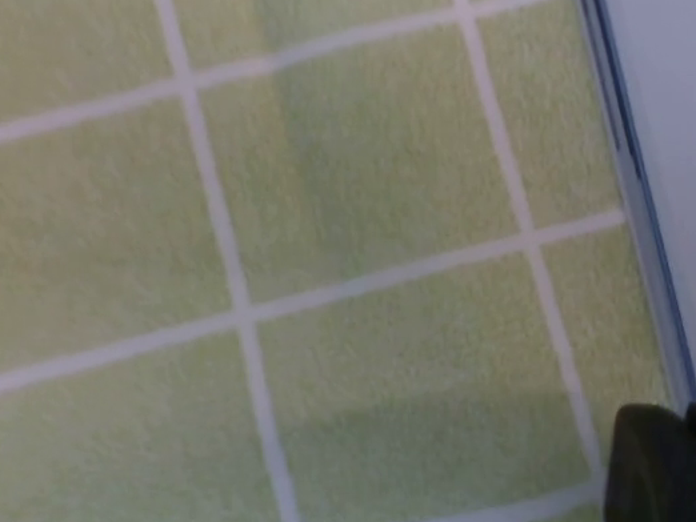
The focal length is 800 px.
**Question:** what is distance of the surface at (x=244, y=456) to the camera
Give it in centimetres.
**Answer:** 15.8 centimetres or so.

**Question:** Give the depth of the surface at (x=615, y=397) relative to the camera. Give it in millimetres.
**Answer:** Depth: 159 millimetres.

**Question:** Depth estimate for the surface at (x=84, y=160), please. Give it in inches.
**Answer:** Its depth is about 6.6 inches.

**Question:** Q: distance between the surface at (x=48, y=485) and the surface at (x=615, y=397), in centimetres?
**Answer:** Looks like 11.2 centimetres.

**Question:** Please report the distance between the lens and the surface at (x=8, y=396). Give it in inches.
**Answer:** Approximately 6.3 inches.

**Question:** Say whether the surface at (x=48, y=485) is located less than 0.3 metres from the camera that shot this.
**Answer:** yes

